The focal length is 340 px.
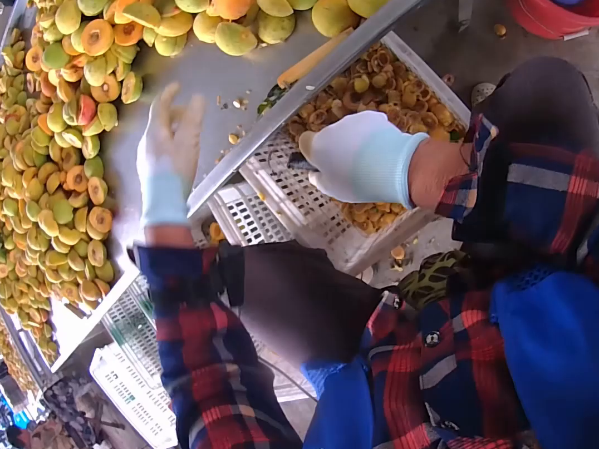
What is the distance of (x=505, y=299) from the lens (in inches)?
8.58

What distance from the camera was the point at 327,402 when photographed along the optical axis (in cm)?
27.6

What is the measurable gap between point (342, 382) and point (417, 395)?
0.332 feet

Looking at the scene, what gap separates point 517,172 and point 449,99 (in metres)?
0.274

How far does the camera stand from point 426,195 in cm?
25.8

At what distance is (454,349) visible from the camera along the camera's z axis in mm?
226

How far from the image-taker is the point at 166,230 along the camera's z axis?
322mm

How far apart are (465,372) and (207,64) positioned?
498mm

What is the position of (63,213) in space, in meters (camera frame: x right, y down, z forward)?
(-0.547, -0.019, 0.655)

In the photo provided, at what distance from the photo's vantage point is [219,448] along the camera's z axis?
0.239 meters

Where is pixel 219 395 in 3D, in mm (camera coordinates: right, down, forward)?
(-76, 165, 293)

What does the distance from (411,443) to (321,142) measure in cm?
26.5

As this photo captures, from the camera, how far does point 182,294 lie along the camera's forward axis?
32.8 cm

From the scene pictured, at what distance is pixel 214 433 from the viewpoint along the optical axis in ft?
0.835

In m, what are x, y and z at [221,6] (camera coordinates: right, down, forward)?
(-0.096, -0.264, 0.347)

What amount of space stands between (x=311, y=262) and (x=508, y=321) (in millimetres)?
331

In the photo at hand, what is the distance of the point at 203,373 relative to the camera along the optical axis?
12.36 inches
